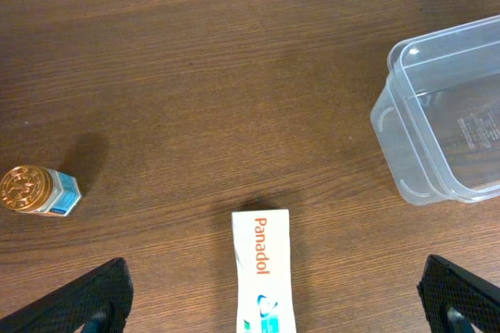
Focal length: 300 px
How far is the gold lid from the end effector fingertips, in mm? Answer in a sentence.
From the fingertips, the distance to the gold lid comes to 256 mm.
